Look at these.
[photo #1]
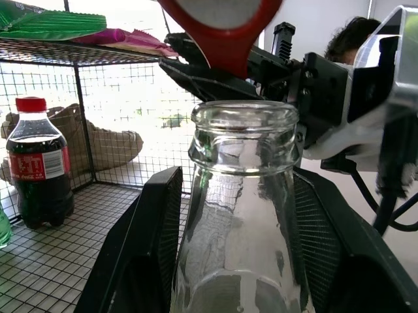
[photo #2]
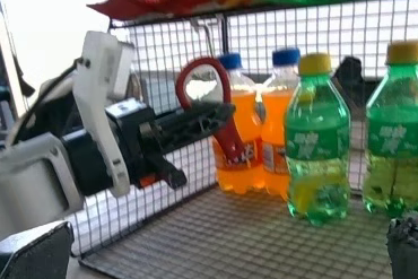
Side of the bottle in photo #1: left.
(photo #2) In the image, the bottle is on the right.
